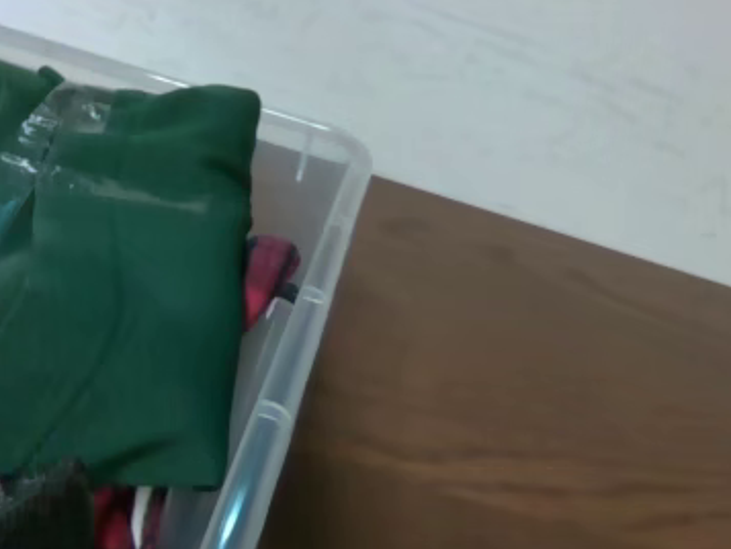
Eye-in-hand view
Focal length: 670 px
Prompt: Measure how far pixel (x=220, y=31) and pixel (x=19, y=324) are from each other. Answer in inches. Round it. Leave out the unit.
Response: 18

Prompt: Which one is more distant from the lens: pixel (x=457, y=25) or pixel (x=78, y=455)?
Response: pixel (x=457, y=25)

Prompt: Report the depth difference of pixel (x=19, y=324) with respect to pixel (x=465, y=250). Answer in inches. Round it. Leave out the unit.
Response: -15

